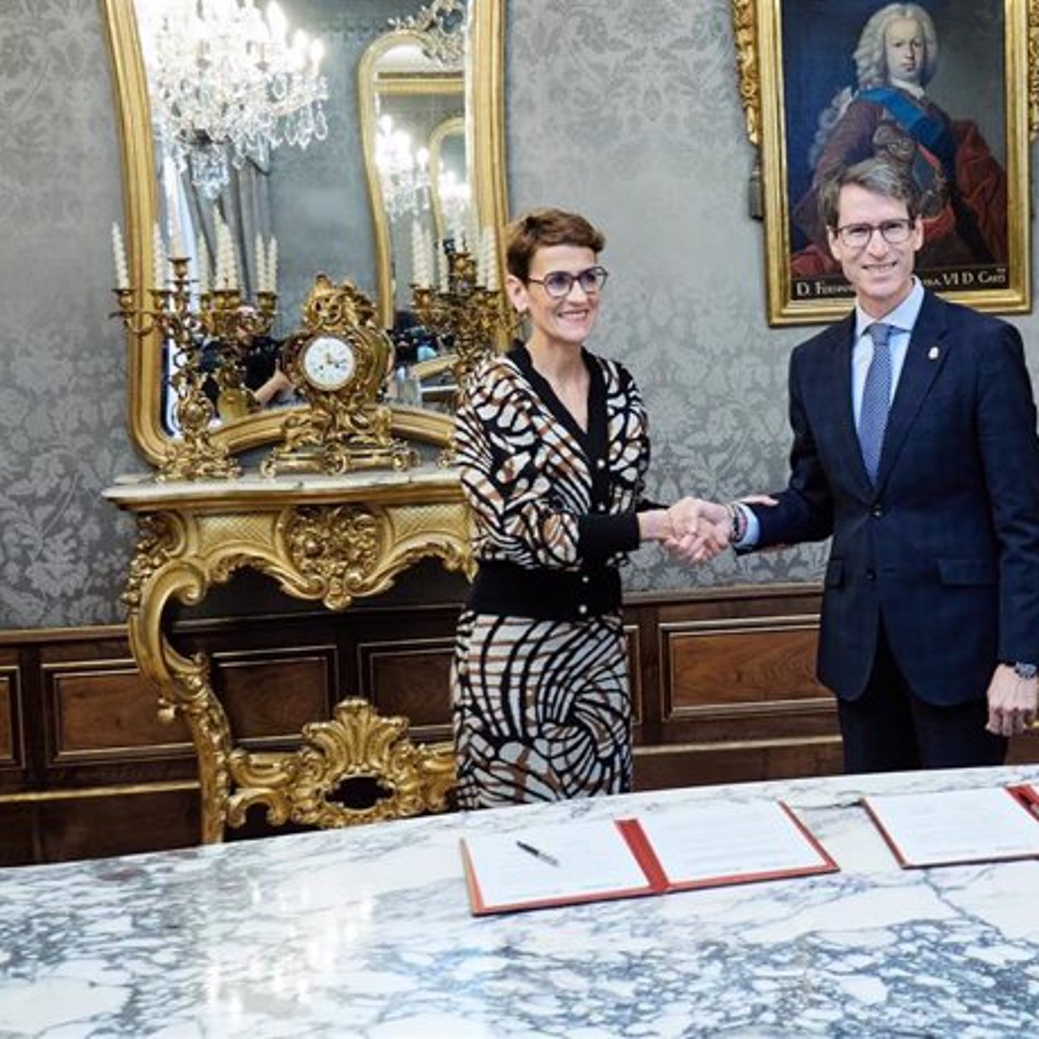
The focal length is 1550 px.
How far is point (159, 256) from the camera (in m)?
4.451
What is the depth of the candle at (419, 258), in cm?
454.3
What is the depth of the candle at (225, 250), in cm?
415.4
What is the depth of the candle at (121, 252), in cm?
410.5
